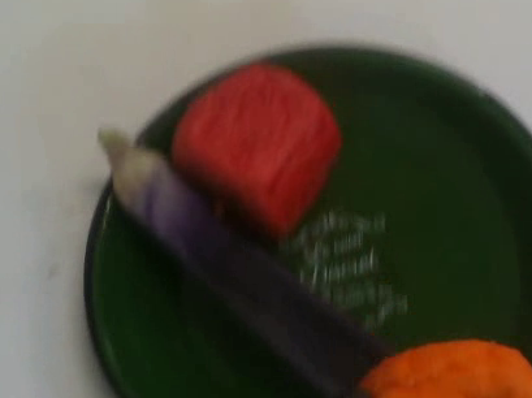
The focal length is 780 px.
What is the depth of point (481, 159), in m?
0.376
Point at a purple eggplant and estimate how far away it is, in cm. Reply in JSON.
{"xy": [325, 346], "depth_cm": 33.2}
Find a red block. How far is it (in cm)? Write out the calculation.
Pixel: (258, 138)
Edge pixels: (200, 95), (323, 185)
Size in pixels = √((323 - 200)² + (185 - 95)²) = 152 px
True size ≈ 6.7 cm
Distance from the camera = focal length × true size / size in pixels = 780 × 6.7 / 152 = 34.4 cm
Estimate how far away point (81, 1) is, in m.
0.427
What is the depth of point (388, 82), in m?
0.384
